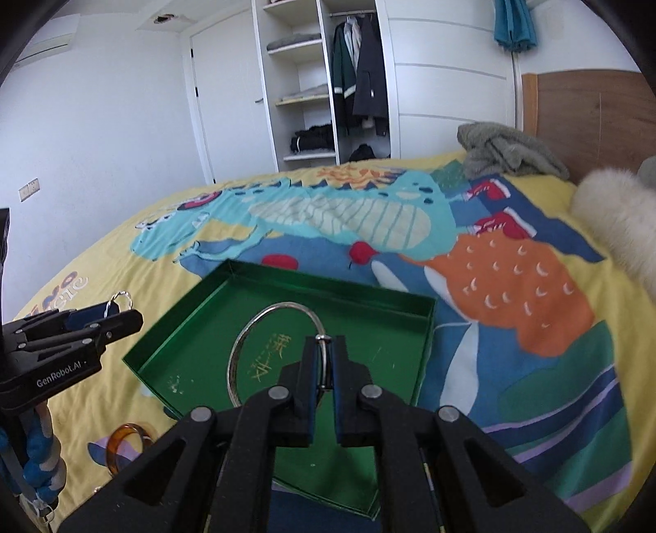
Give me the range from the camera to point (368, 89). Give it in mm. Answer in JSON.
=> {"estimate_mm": 1067}
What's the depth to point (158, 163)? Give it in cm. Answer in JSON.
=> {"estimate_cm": 168.2}
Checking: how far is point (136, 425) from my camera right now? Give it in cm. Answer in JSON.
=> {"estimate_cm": 17.4}
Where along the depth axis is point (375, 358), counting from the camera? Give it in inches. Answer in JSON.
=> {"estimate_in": 9.4}
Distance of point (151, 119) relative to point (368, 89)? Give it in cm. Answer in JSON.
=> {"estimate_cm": 180.0}
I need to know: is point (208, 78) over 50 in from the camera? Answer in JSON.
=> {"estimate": true}
